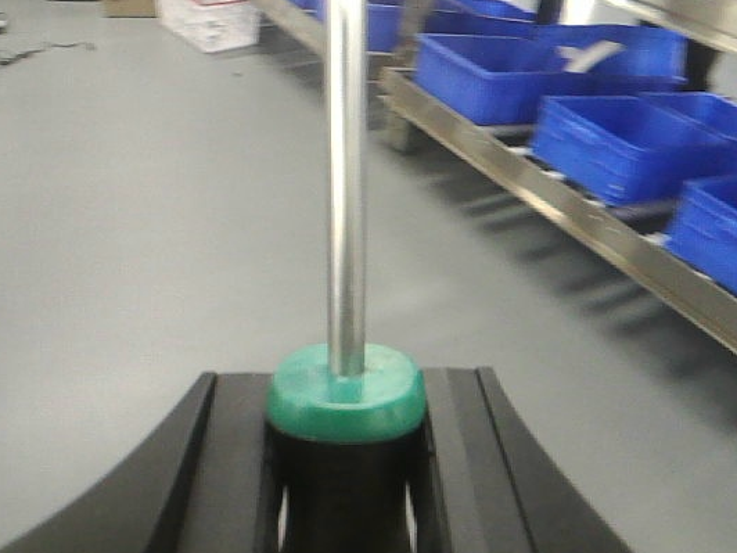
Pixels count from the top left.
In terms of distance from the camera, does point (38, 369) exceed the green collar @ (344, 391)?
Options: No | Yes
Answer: Yes
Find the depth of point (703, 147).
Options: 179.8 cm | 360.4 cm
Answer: 179.8 cm
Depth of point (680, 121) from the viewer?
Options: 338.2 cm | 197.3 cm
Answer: 197.3 cm
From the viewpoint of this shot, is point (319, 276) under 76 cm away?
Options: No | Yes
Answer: No
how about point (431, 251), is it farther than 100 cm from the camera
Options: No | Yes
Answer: Yes
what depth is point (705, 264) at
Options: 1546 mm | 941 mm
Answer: 1546 mm
